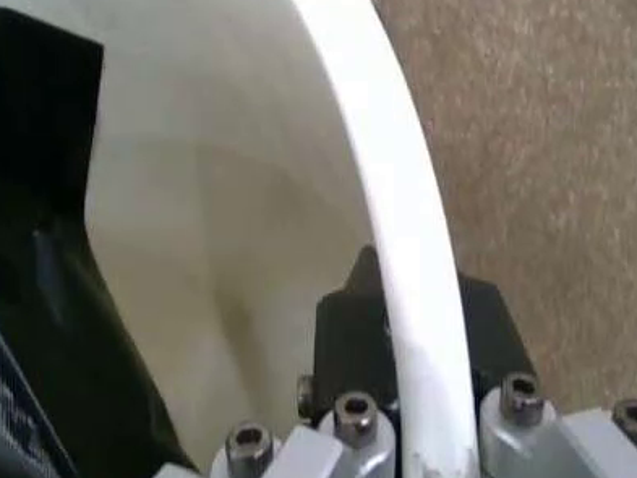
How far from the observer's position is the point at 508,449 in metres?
0.086

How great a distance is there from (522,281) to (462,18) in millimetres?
149

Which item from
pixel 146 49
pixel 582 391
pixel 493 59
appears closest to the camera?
pixel 146 49

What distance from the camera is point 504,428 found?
3.44 inches

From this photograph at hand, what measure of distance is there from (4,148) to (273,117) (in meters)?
0.107

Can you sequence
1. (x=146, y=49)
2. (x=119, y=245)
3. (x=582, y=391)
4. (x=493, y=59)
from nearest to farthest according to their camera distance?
(x=146, y=49)
(x=119, y=245)
(x=582, y=391)
(x=493, y=59)

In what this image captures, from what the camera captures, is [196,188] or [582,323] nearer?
[196,188]

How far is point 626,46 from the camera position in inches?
13.26

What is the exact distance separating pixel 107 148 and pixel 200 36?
0.220 ft

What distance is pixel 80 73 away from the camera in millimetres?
195

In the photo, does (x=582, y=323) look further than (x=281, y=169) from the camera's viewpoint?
Yes

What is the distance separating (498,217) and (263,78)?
0.738 ft

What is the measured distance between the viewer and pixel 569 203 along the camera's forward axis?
325mm

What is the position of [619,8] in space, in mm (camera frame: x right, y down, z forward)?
(199, -114, 344)

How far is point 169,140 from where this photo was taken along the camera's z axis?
20.5cm

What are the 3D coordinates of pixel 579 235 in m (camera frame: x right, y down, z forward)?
(0.161, -0.001, 0.319)

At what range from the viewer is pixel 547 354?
0.307 meters

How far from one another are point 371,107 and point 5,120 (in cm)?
15.5

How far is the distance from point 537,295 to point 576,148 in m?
0.077

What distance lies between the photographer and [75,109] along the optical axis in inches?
7.91

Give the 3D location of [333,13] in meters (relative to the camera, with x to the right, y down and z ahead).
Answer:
(0.003, -0.035, 0.109)

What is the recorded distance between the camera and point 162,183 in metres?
0.215

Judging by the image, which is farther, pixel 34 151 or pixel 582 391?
pixel 582 391
